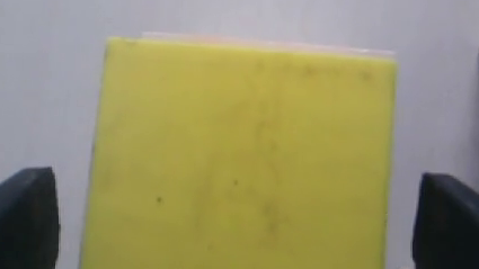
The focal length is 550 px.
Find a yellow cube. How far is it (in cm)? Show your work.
Location: (237, 209)
Edge pixels: (91, 188), (385, 210)
Size in the image = √((385 - 91)² + (210 - 188)²) = 295 px
Physical size ≈ 5.8 cm
Distance = focal length · physical size / size in the image = 550 · 5.8 / 295 = 10.8 cm
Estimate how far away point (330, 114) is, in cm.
10.9
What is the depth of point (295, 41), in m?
0.251
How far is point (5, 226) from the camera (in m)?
0.094
